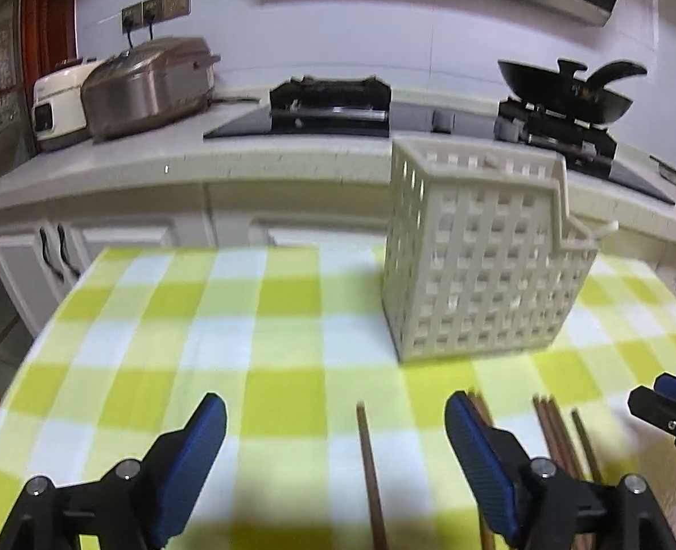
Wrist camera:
Please report the distance between the lens and the point at [510, 309]. (in centimetres) Roughly is fine.
Answer:
about 23 cm
What distance separates the point at [614, 412] from the camera? (in centimetres) Roughly is fine.
Answer:
about 20 cm
The point at [139, 446] — depth? (in centimetres) Roughly is fine.
Answer:
about 18 cm
Which is farther from the spot the photo was taken from, the point at [340, 267] or the point at [507, 463]?
Answer:
the point at [340, 267]
Depth of the point at [402, 233] from the viewer? (in centimetres) Roughly is fine.
Answer:
about 23 cm
